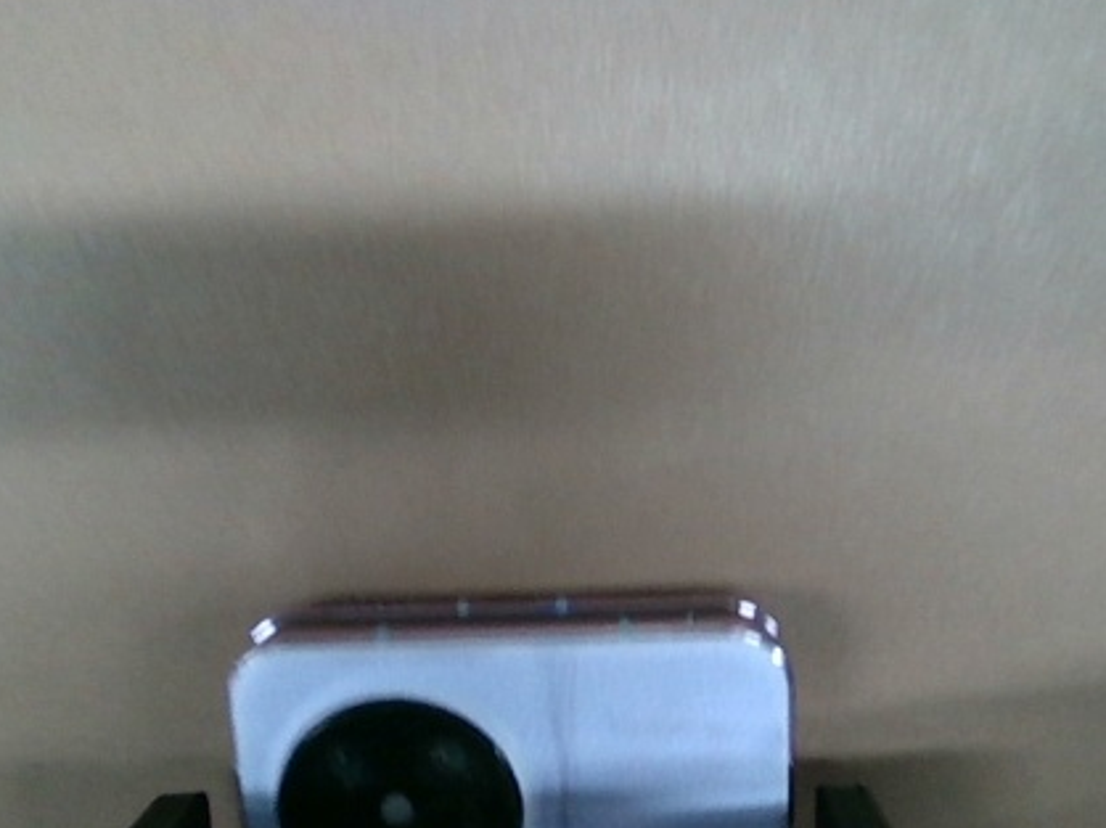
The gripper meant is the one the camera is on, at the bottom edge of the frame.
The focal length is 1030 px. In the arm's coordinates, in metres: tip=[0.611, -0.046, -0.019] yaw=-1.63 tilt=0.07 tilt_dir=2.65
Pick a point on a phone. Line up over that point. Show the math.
Phone: pixel (514, 800)
Spot straight below the gripper: (515, 808)
Offset right in the picture: about 0.002 m
Offset up in the picture: about 0.015 m
Picture right, in the arm's axes = (cos(yaw), sin(yaw)) = (cos(-1.63), sin(-1.63)) = (-0.059, -0.998)
Picture up, in the arm's axes = (-sin(yaw), cos(yaw)) = (0.998, -0.059)
Move = offset right * picture right + offset up * picture up = 0.002 * (-0.059, -0.998) + 0.015 * (0.998, -0.059) = (0.015, -0.003) m
Target = tip + move = (0.611, -0.046) + (0.015, -0.003) = (0.626, -0.049) m
Distance to move = sqrt(0.015^2 + (-0.003)^2) = 0.015 m
Lined up to begin with (within 0.02 m)? 0.015 < 0.02, so yes
